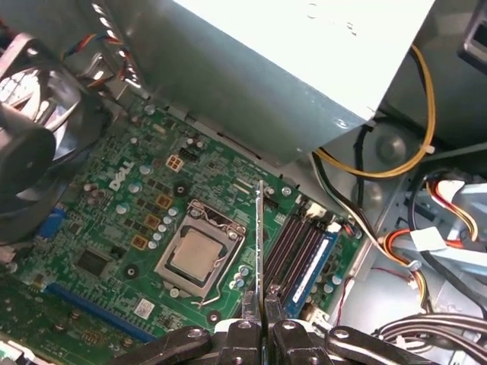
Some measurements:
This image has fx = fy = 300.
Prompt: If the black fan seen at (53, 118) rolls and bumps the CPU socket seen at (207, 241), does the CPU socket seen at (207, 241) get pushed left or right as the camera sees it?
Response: right

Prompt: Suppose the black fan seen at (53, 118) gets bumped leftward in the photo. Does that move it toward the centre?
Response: no

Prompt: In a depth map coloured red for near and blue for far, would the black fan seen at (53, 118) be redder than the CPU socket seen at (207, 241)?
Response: yes

